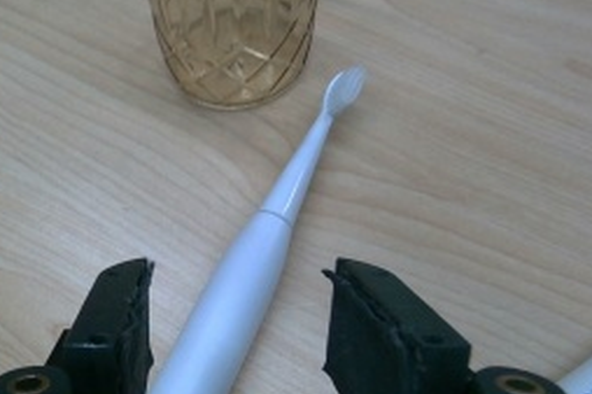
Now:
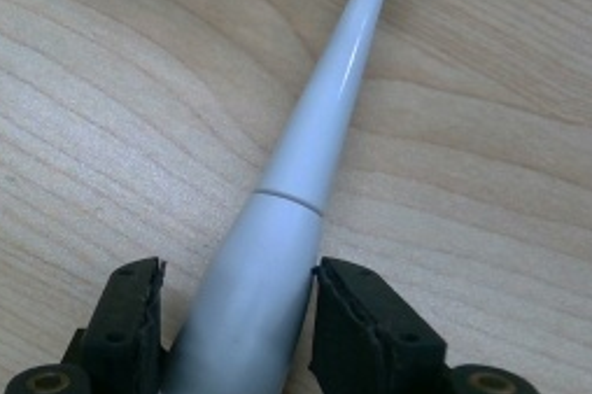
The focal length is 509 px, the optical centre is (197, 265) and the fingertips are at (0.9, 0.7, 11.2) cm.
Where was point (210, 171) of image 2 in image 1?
[239, 213]
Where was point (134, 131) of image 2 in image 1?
[196, 190]
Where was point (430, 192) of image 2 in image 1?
[361, 229]
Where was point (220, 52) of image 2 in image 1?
[248, 153]
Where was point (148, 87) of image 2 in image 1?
[208, 169]
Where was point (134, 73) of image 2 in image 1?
[201, 161]
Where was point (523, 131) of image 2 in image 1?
[416, 201]
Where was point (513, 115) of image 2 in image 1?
[411, 193]
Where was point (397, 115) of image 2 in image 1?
[344, 189]
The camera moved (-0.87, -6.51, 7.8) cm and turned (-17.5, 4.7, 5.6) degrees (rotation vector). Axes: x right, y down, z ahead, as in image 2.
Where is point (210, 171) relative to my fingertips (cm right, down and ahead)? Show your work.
Same point in image 1: (239, 213)
Lens distortion: small
With the camera's turn undone = (239, 213) rotated by (17.5, -4.7, -5.6) degrees = (185, 44)
Shift in y = 44 - 171 = -127 px
Pixels from centre = 44 - 265 = -221 px
Depth = (focal length * move down - pixels from centre * move ahead) / shift = (509 * (-6.51) - (-221) * 7.8) / (-127) = (-3313.59 - (-1723.8)) / (-127) = -1589.79 / (-127) = 12.5 cm
Right of the camera = (x - centre x) * depth / focal length = (210 - 197) * 12.5 / 509 = 0.3 cm
Down from the camera = (y - centre y) * depth / focal length = (171 - 265) * 12.5 / 509 = -2.3 cm
From the fingertips = (right, down, depth) - fingertips = (0.3, -2.3, 12.5) - (0.9, 0.7, 11.2) = (-0.6, -3.0, 1.3) cm
Would the fingertips close on that exact spot? no
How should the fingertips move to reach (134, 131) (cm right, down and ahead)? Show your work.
Same point in image 1: (196, 190)
Lens distortion: small
With the camera's turn undone = (196, 190) rotated by (17.5, -4.7, -5.6) degrees = (135, 20)
Shift in y = 20 - 131 = -111 px
Pixels from centre = 20 - 265 = -245 px
Depth = (focal length * move down - pixels from centre * move ahead) / shift = (509 * (-6.51) - (-245) * 7.8) / (-111) = (-3313.59 - (-1911)) / (-111) = -1402.59 / (-111) = 12.6 cm
Right of the camera = (x - centre x) * depth / focal length = (134 - 197) * 12.6 / 509 = -1.6 cm
Down from the camera = (y - centre y) * depth / focal length = (131 - 265) * 12.6 / 509 = -3.3 cm
From the fingertips = (right, down, depth) - fingertips = (-1.6, -3.3, 12.6) - (0.9, 0.7, 11.2) = (-2.5, -4.0, 1.4) cm
Would the fingertips close on that exact spot? no
